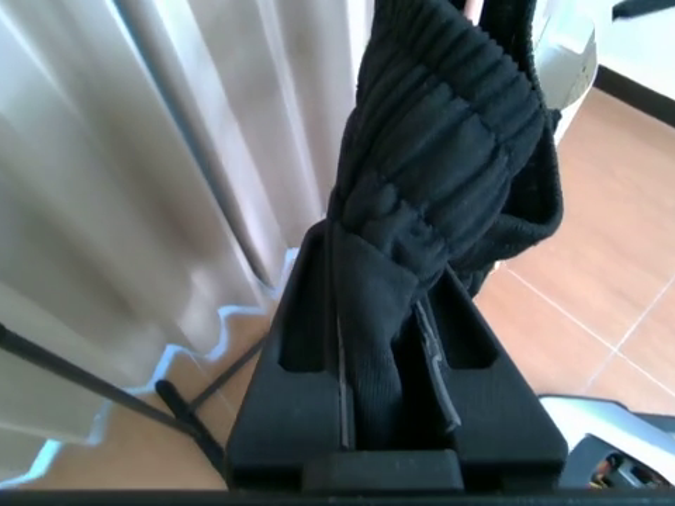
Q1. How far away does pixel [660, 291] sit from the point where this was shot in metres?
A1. about 1.278 meters

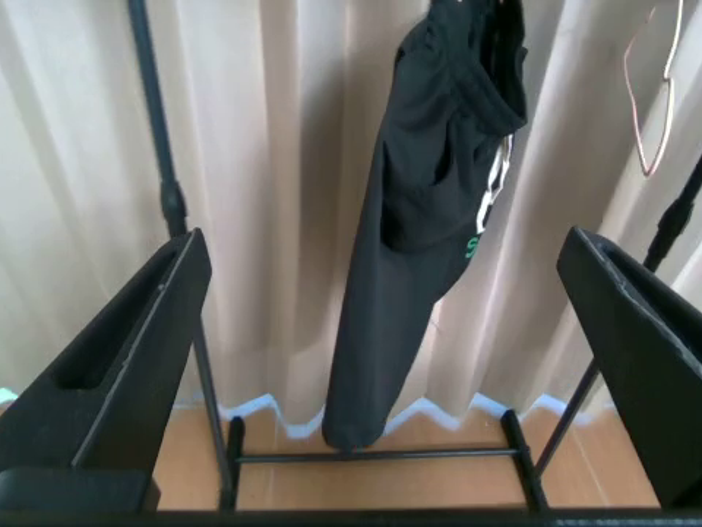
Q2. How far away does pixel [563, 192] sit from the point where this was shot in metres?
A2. about 0.918 meters

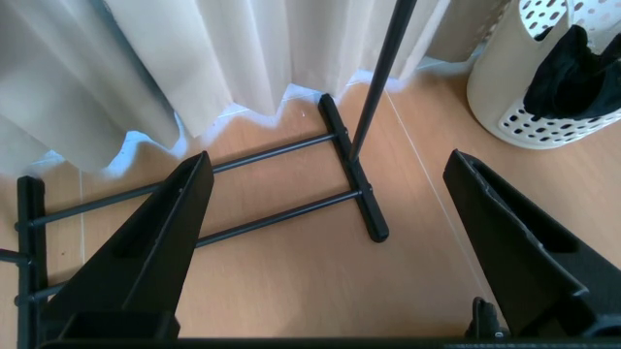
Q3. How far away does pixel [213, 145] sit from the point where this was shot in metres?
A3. about 0.825 meters

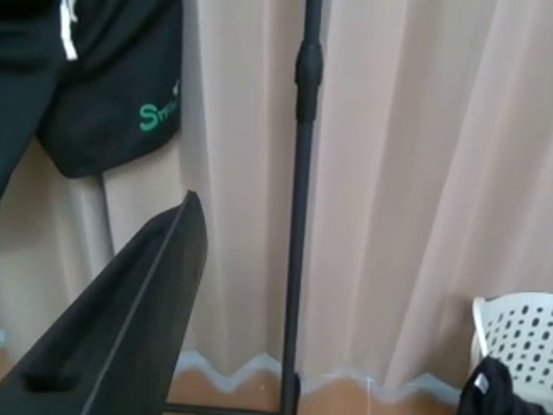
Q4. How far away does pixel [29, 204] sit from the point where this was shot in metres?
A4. about 1.114 meters

